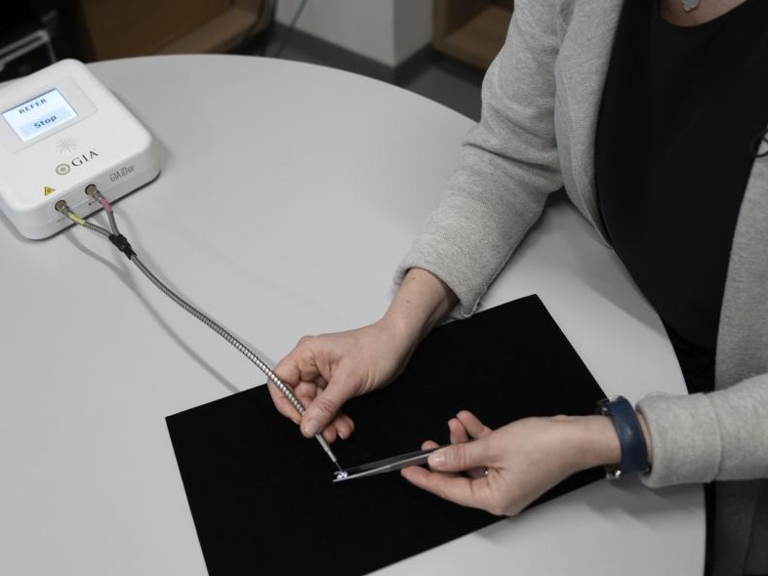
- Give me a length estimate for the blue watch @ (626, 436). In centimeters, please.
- ~6.1 cm
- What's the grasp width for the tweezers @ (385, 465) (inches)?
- ~0.4 in
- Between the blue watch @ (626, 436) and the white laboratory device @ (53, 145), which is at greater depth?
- The white laboratory device
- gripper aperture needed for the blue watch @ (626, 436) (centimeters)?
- ~2.0 cm
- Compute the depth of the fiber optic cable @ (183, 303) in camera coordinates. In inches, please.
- ~43.6 in
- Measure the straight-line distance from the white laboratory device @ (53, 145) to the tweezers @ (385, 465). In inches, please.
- ~19.0 in
